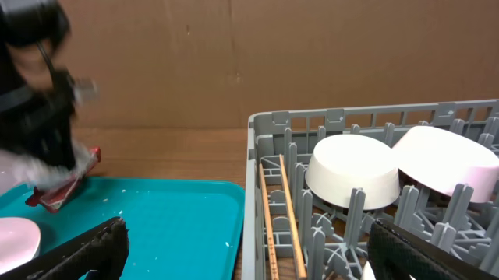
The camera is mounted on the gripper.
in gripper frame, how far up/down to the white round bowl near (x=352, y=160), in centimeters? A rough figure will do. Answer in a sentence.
The TCP, moving up or down in gripper coordinates to center on the white round bowl near (x=352, y=160), needs to go 8 centimeters down.
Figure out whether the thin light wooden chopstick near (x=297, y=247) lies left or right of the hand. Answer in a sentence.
With respect to the fingers, the thin light wooden chopstick near (x=297, y=247) is located on the right.
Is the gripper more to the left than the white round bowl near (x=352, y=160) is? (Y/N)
Y
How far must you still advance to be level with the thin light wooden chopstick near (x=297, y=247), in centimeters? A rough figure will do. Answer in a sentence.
The along-axis distance from the fingertips to the thin light wooden chopstick near (x=297, y=247) works out to 12 centimeters.
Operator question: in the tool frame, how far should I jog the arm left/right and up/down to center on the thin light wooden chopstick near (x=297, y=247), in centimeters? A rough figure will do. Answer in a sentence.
To center the thin light wooden chopstick near (x=297, y=247) on the tool axis, the gripper moves 5 centimeters to the right and 14 centimeters down.
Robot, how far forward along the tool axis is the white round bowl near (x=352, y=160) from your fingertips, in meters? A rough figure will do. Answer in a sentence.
The gripper's remaining advance to be level with the white round bowl near (x=352, y=160) is 0.19 meters.
